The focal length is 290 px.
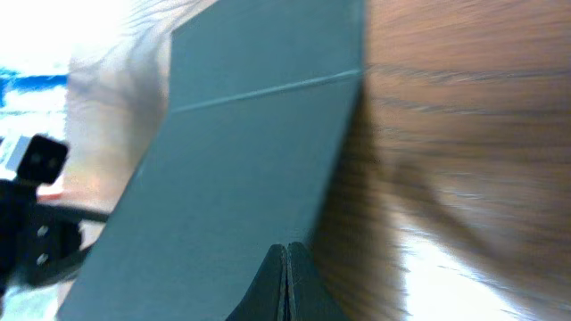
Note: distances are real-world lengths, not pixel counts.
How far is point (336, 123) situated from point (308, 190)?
33 mm

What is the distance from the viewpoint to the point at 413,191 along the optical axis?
10.9 centimetres

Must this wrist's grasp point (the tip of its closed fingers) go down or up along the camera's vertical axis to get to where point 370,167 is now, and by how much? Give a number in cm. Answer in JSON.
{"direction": "up", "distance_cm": 3.1}

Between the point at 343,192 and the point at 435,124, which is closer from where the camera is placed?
the point at 435,124

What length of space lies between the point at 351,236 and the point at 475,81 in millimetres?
76

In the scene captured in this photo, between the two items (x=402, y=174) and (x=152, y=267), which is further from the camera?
(x=152, y=267)

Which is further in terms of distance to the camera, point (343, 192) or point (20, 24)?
point (20, 24)

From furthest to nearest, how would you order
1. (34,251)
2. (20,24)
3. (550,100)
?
(20,24) → (34,251) → (550,100)

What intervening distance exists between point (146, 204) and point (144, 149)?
0.411 feet

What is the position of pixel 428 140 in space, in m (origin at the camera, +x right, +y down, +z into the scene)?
(0.053, -0.007, 0.105)

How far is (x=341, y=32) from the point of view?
131 mm

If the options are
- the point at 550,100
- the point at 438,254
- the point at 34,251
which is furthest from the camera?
the point at 34,251

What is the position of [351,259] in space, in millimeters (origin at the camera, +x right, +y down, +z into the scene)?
(30, 44, 127)

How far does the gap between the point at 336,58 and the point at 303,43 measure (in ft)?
0.077

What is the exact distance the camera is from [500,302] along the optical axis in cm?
8.9

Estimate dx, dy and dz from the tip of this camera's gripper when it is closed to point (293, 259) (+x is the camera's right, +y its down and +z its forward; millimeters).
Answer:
(3, -7, -13)

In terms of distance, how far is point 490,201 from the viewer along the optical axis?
0.300 ft

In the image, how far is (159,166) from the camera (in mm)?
227

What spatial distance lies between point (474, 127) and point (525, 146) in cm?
1.5

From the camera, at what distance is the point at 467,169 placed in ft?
0.315

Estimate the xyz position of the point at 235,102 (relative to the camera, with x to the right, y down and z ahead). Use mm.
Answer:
(-31, -36, 187)

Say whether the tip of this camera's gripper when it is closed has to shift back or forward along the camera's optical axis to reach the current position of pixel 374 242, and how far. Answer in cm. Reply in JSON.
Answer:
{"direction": "forward", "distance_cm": 2.5}

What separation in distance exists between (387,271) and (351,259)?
0.054ft

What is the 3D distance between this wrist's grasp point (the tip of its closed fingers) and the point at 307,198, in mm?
41

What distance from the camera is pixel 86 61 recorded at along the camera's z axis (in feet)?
1.815

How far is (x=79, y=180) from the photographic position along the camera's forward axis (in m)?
0.572

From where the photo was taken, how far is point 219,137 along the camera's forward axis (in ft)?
0.621
